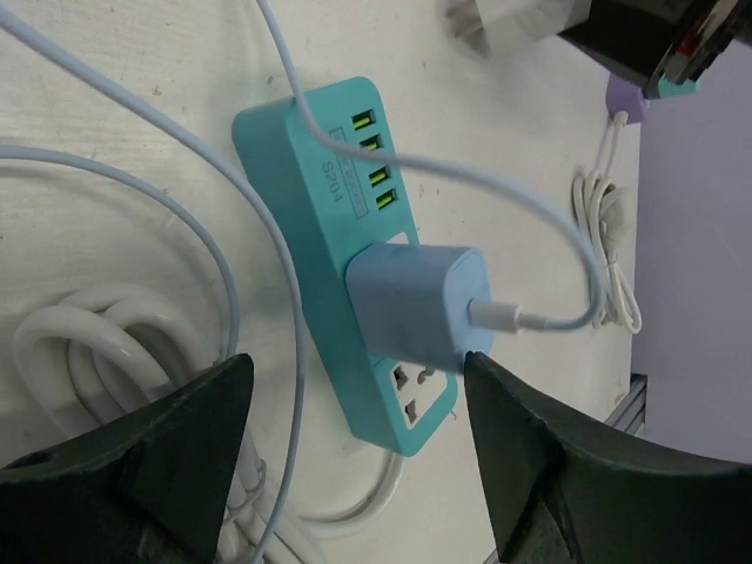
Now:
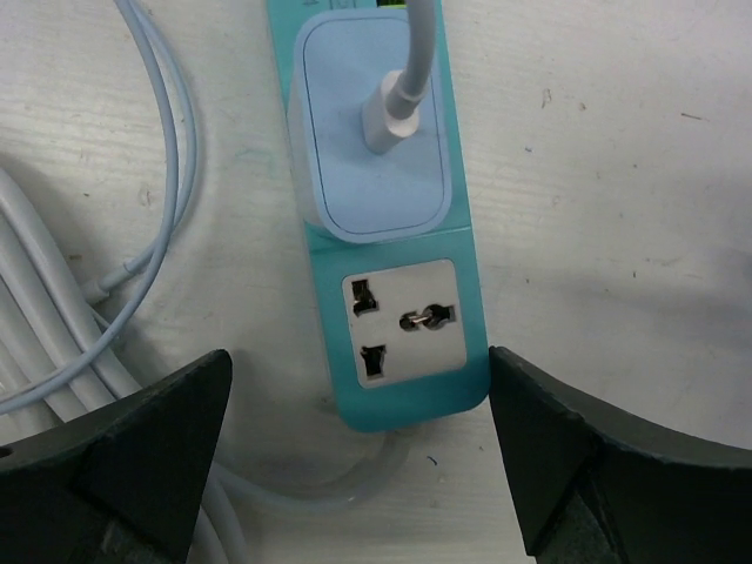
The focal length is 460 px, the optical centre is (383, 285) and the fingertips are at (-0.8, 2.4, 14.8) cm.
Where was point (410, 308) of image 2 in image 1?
[420, 370]
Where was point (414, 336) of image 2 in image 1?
[425, 385]
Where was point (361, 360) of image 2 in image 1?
[405, 414]
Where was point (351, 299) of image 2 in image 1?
[395, 381]
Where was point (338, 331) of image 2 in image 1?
[393, 403]
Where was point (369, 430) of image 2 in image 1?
[411, 455]
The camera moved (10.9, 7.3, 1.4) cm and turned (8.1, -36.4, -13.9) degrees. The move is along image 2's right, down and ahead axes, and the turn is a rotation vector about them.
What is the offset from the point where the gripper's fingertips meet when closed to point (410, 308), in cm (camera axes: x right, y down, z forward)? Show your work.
Match in image 1: (420, 370)
Lens distortion: small
Without the rotation = (420, 370) rotated by (-8.1, 36.4, 13.9) degrees = (746, 532)
Disparity in x = 746 − 410 = 336 px
Pixels from centre = 746 − 383 = 363 px
Depth = (focal length × move right − pixels from centre × move ahead) ÷ disparity = (460 × 10.9 − 363 × 1.4) ÷ 336 = (5014 − 508.2) ÷ 336 = 4505.8 ÷ 336 = 13.4 cm
Right of the camera = (x − centre x) × depth ÷ focal length = (410 − 383) × 13.4 ÷ 460 = 0.8 cm
Down from the camera = (y − centre y) × depth ÷ focal length = (308 − 285) × 13.4 ÷ 460 = 0.7 cm
Offset = (right, down, depth) − fingertips = (0.8, 0.7, 13.4) − (-0.8, 2.4, 14.8) = (1.6, -1.7, -1.4) cm
If I closed now, would that point be between the fingertips? no
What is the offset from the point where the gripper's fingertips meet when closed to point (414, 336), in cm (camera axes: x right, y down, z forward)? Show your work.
Match in image 1: (425, 385)
Lens distortion: small
Without the rotation = (425, 385) rotated by (-8.1, 36.4, 13.9) degrees = (750, 556)
Disparity in x = 750 − 414 = 336 px
Pixels from centre = 750 − 383 = 367 px
Depth = (focal length × move right − pixels from centre × move ahead) ÷ disparity = (460 × 10.9 − 367 × 1.4) ÷ 336 = (5014 − 513.8) ÷ 336 = 4500.2 ÷ 336 = 13.4 cm
Right of the camera = (x − centre x) × depth ÷ focal length = (414 − 383) × 13.4 ÷ 460 = 0.9 cm
Down from the camera = (y − centre y) × depth ÷ focal length = (336 − 285) × 13.4 ÷ 460 = 1.5 cm
Offset = (right, down, depth) − fingertips = (0.9, 1.5, 13.4) − (-0.8, 2.4, 14.8) = (1.7, -0.9, -1.4) cm
If I closed now, would that point be between the fingertips? maybe
